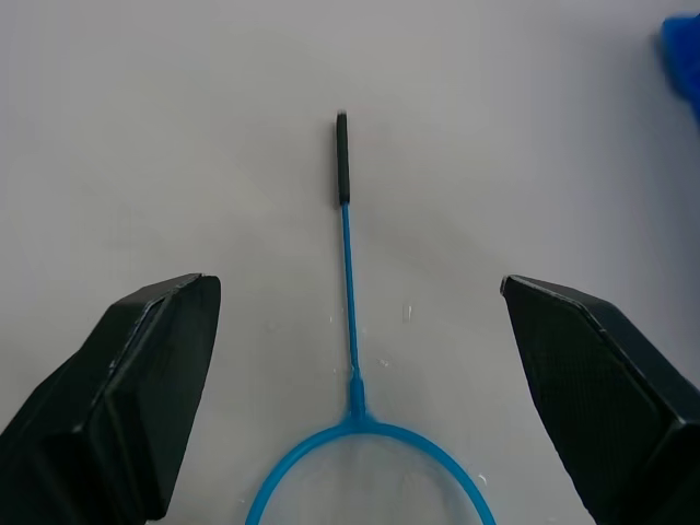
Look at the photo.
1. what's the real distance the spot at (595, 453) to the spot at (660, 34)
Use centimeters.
26.5 centimeters
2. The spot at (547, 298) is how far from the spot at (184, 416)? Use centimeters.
7.1 centimeters
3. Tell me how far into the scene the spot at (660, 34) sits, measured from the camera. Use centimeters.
23.5 centimeters
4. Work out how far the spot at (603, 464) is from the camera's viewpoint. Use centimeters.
6.6 centimeters
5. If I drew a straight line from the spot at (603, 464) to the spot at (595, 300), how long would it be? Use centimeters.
2.7 centimeters
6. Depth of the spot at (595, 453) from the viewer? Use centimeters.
6.7 centimeters
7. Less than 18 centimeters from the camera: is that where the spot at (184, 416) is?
yes
